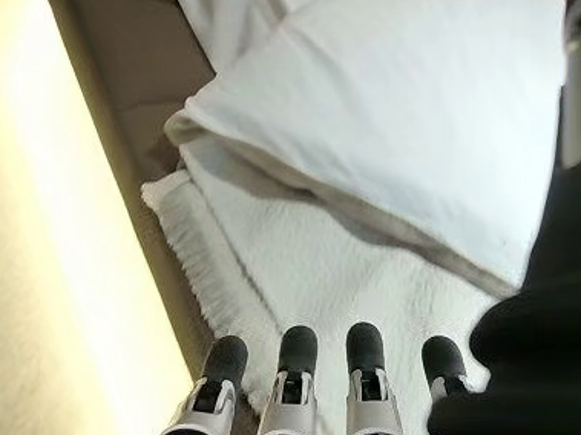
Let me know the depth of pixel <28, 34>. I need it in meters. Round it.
0.84
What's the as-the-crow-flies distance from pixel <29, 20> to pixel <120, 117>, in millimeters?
376
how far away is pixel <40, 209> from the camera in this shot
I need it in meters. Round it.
0.73
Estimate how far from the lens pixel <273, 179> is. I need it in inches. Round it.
21
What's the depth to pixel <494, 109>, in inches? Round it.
24
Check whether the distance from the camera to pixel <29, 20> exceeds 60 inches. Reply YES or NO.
NO
